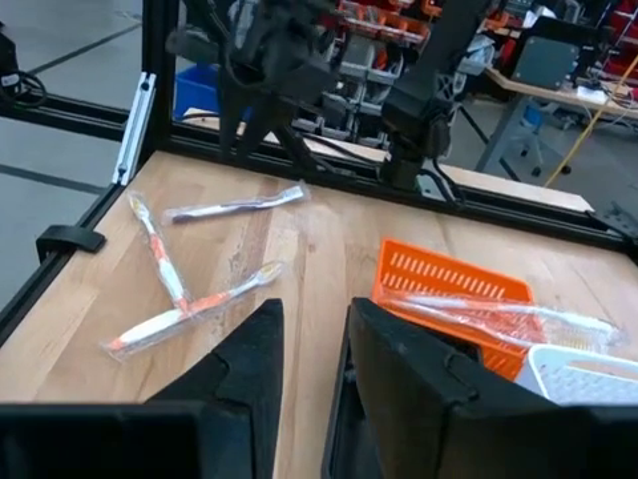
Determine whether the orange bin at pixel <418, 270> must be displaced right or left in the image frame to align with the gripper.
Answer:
left
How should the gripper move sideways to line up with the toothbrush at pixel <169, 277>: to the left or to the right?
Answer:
left
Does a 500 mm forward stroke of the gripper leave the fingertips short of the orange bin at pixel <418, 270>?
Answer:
nope
